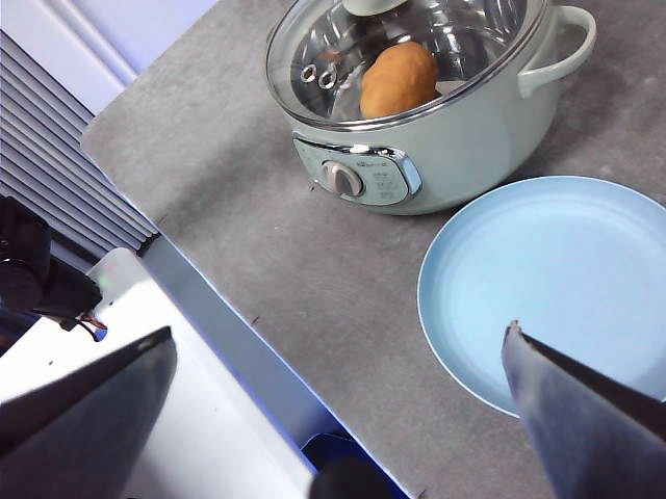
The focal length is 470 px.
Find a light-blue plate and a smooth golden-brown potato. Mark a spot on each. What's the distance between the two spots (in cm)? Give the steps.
Light-blue plate: at (560, 255), depth ≈ 37.7 cm
Smooth golden-brown potato: at (399, 83), depth ≈ 39.8 cm
Offset in the image plane ≈ 19.3 cm
Depth offset = 39.8 - 37.7 = 2.1 cm
Distance = sqrt(offset in the image plane^2 + depth offset^2) = sqrt(19.3^2 + 2.1^2) = 19.4 cm
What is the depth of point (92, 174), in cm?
152.5
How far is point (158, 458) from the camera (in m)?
0.429
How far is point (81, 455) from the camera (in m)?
0.089
